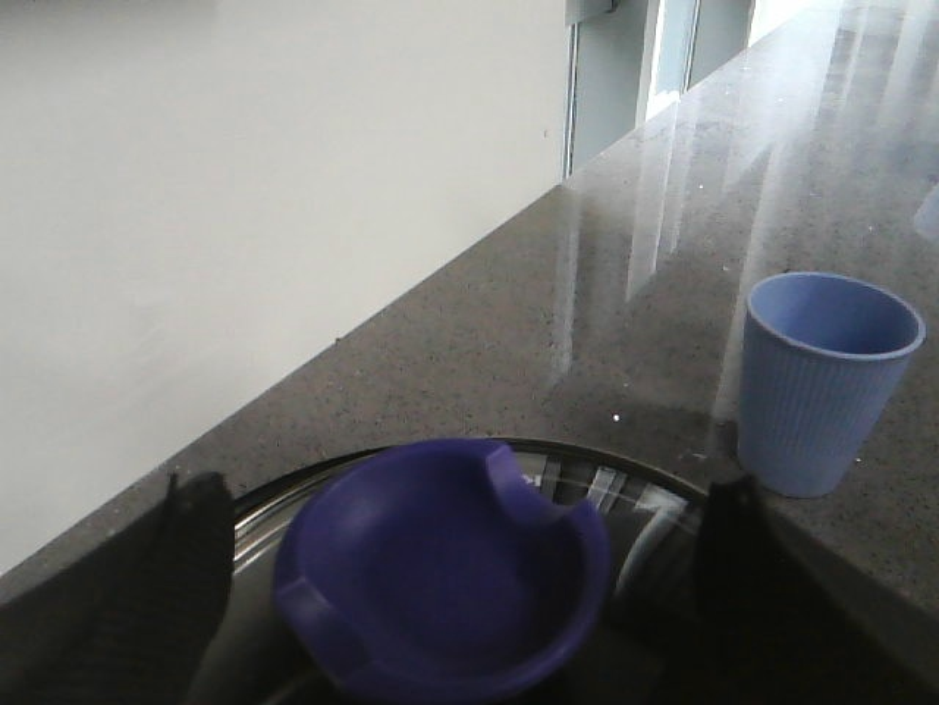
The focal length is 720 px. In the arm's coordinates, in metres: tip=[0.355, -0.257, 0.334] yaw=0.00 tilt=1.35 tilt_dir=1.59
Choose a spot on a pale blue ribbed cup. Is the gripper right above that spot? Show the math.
Pale blue ribbed cup: pixel (816, 392)
Where the gripper would land: (475, 624)
Error right in the image ≈ 0.164 m
Error up in the image ≈ 0.199 m
Image right, in the arm's axes = (cos(yaw), sin(yaw)) = (cos(0.00), sin(0.00)) = (1.000, 0.000)
Image up, in the arm's axes = (-sin(yaw), cos(yaw)) = (0.000, 1.000)
Move = error right * image right + error up * image up = 0.164 * (1.000, 0.000) + 0.199 * (0.000, 1.000) = (0.164, 0.199) m
Goal = tip + move = (0.355, -0.257) + (0.164, 0.199) = (0.519, -0.058) m
Distance to move = sqrt(0.164^2 + 0.199^2) = 0.258 m
Lined up (within 0.02 m)? 0.258 >= 0.02, so no
